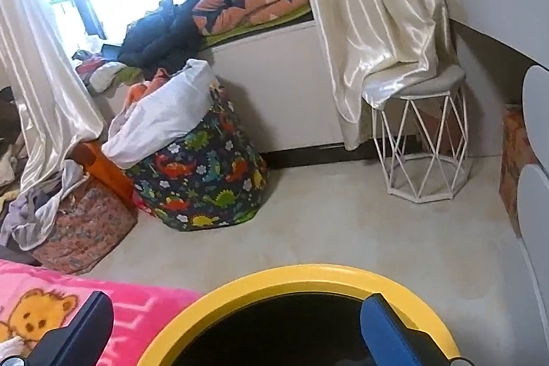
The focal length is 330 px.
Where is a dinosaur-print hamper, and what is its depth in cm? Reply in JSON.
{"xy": [207, 178], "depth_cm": 121.0}
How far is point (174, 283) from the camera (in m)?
1.193
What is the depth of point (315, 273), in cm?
30.9
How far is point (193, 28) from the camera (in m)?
1.286
